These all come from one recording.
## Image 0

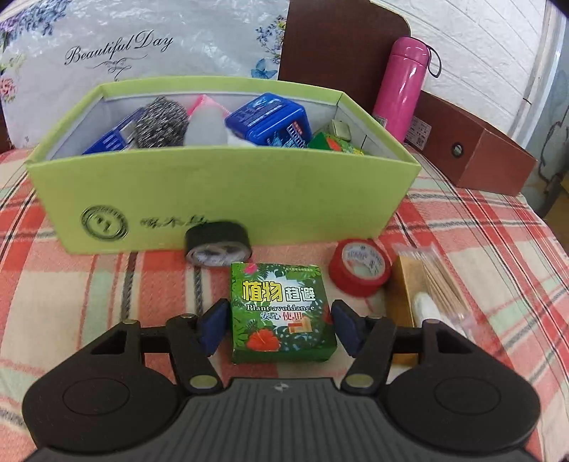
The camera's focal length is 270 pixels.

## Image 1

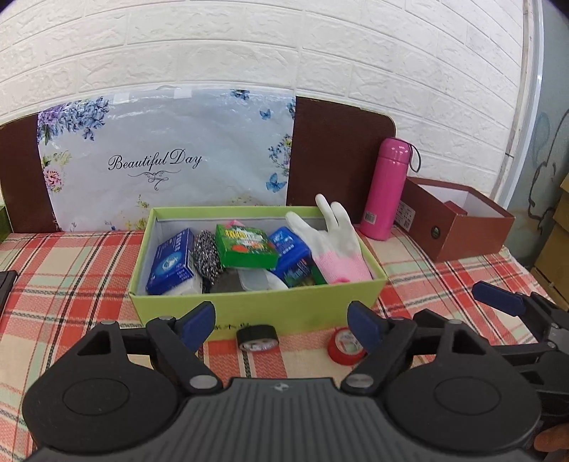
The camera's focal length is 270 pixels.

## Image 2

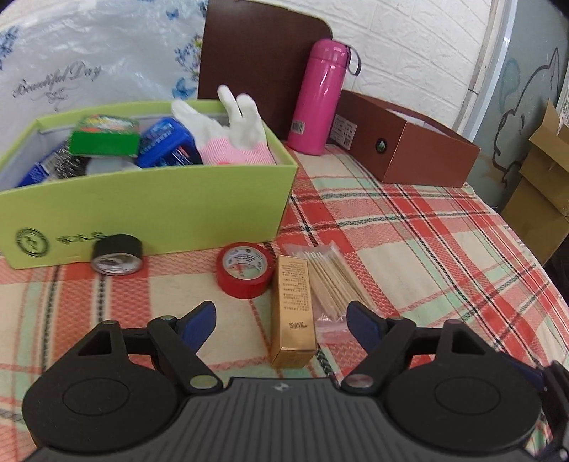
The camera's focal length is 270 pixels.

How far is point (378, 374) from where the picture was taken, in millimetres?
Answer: 62
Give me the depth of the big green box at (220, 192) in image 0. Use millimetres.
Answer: 157
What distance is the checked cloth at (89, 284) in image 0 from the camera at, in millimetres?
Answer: 151
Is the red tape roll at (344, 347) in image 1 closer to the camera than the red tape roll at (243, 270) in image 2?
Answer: no
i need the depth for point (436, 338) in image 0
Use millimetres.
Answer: 80
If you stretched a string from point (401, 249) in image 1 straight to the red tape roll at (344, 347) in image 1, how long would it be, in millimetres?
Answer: 273
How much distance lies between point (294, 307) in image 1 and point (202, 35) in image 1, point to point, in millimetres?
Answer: 430
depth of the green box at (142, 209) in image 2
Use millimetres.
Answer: 175
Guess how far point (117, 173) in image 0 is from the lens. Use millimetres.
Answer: 126
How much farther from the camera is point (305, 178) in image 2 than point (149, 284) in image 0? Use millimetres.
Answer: 191
